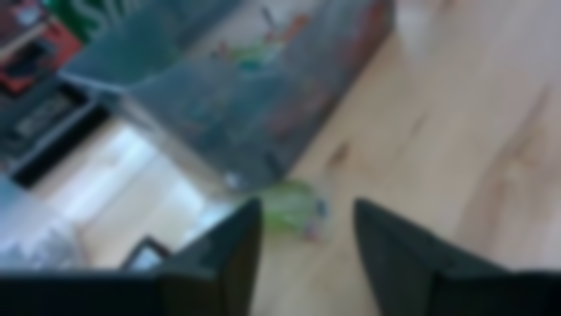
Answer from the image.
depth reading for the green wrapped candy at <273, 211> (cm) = 13
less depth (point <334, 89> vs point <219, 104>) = point <219, 104>
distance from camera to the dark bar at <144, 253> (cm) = 15
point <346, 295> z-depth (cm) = 10
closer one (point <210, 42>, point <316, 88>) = point <316, 88>
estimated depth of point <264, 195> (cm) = 14
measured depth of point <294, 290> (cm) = 11
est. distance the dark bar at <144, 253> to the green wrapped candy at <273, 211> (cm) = 7
